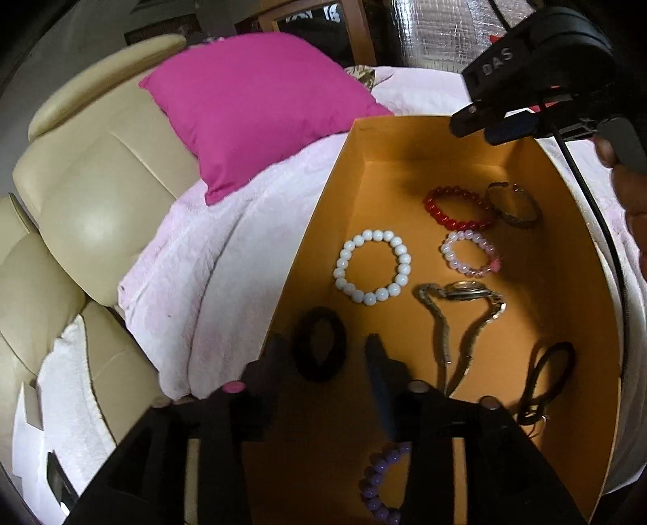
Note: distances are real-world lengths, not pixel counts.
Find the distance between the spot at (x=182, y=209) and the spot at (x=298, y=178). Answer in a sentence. The distance from the spot at (x=182, y=209) to the spot at (x=298, y=178) is 19.3 centimetres.
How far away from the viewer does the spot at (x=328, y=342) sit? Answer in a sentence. The picture puts the spot at (x=328, y=342) at a depth of 15.9 centimetres.
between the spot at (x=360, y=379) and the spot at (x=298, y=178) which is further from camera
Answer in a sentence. Between the spot at (x=360, y=379) and the spot at (x=298, y=178), the greater distance from the camera belongs to the spot at (x=298, y=178).
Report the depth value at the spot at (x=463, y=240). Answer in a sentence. Measured from the camera, the spot at (x=463, y=240) is 17.9 centimetres away.
